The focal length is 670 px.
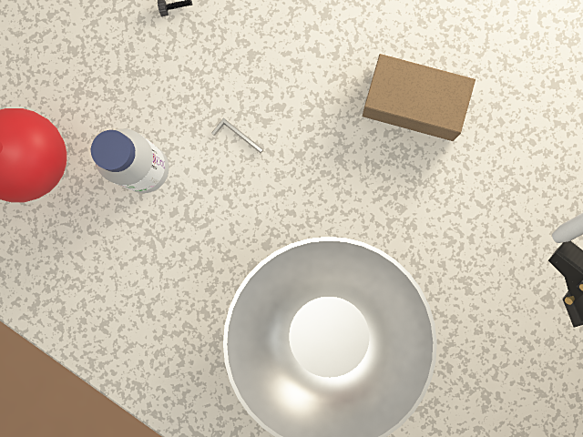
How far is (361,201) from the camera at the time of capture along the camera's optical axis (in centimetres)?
57.8

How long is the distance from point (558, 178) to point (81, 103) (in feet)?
1.38

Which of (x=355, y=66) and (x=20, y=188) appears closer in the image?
(x=20, y=188)

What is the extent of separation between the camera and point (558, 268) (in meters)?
0.39

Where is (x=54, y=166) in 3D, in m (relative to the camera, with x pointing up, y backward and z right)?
(0.043, -0.547, -0.193)

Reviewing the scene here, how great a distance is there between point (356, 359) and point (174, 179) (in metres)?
0.22

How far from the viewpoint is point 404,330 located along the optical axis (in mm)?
547

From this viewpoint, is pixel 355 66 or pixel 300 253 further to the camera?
pixel 355 66

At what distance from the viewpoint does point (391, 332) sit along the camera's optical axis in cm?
55.6

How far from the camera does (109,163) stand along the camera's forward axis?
0.50 metres

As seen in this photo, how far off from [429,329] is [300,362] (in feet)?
0.38

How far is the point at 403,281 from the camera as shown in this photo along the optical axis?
52.8 cm

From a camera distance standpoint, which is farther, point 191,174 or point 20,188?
point 191,174

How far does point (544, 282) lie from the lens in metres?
0.56

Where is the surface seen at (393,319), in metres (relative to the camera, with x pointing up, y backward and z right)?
(-0.083, -0.554, 0.084)

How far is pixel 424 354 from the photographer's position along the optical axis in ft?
1.72

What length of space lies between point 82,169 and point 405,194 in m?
0.28
